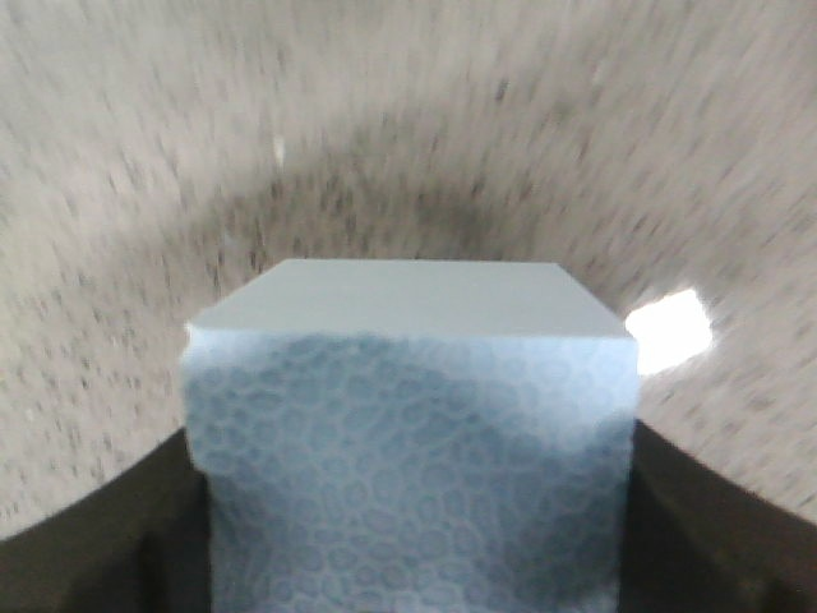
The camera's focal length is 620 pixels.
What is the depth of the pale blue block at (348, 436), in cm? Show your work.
Real size ≈ 5.7 cm
Endpoints: (189, 436), (629, 436)
Size in pixels = 629 - 189 = 440 px
Depth = focal length × real size / size in pixels = 620 × 5.7 / 440 = 8.0 cm
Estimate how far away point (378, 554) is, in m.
0.084
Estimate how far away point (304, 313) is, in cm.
8.7
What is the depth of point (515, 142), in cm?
17.3
